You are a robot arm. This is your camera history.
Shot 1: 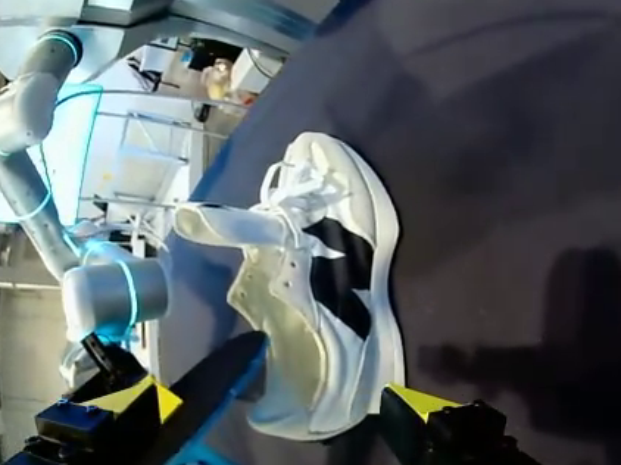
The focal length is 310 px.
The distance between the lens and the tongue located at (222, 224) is 19.4cm.
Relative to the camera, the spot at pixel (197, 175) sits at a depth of 302.6cm.
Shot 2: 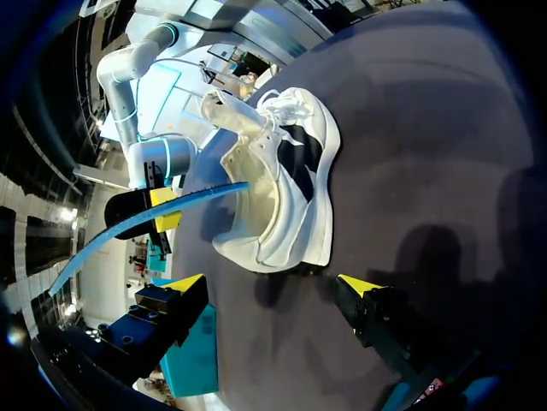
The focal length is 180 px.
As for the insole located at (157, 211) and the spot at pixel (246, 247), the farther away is the spot at pixel (246, 247).
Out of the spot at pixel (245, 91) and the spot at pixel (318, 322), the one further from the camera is the spot at pixel (245, 91).
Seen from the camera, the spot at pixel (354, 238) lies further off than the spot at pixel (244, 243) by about 2.7cm.
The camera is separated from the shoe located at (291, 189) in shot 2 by 17.2cm.
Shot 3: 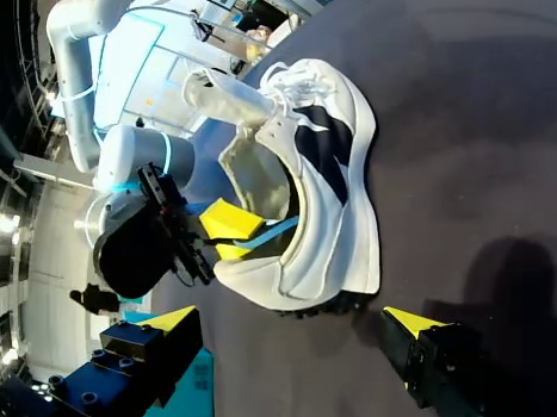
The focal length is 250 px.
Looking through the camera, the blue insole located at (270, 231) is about 17.0cm away.
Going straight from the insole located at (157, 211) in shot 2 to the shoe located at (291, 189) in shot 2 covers 11.8cm.
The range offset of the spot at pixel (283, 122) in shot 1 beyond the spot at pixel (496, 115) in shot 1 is 24.9cm.
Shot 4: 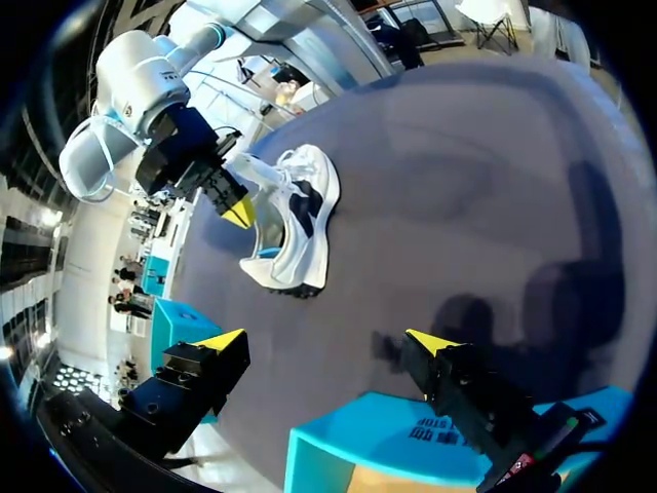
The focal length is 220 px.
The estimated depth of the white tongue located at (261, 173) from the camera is 29.1cm.
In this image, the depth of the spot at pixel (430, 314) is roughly 22.5cm.
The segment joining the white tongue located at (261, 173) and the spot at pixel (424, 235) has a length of 23.9cm.
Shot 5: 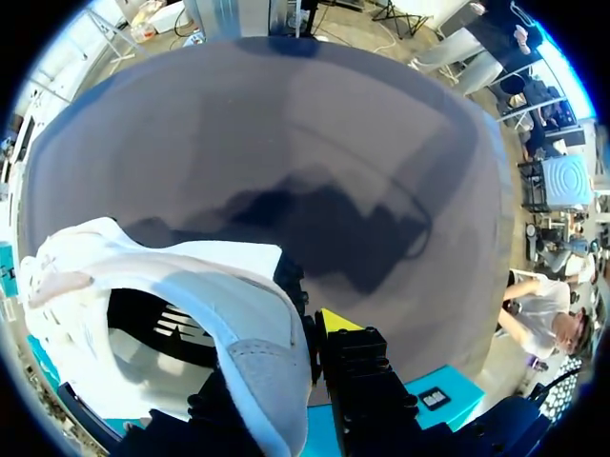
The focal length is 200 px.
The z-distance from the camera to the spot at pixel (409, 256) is 26.4cm.
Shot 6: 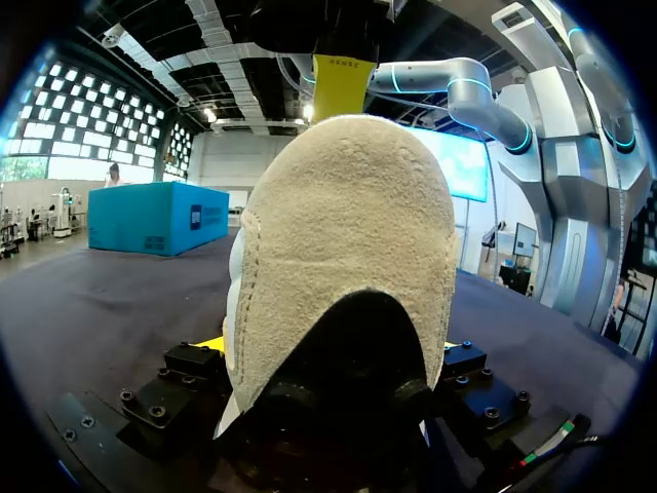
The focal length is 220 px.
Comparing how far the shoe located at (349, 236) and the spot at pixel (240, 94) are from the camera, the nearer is the shoe located at (349, 236).
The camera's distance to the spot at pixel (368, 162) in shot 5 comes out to 24.9cm.
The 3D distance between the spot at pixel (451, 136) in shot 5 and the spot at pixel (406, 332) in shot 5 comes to 36.5cm.
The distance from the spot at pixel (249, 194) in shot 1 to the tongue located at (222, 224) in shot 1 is 31.6cm.
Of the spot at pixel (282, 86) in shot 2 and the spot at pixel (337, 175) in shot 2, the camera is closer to the spot at pixel (337, 175) in shot 2.
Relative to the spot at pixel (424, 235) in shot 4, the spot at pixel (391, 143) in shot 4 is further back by 7.3cm.
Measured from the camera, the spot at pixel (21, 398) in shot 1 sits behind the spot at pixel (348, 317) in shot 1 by 333.1cm.
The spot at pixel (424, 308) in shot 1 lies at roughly 23.4cm from the camera.
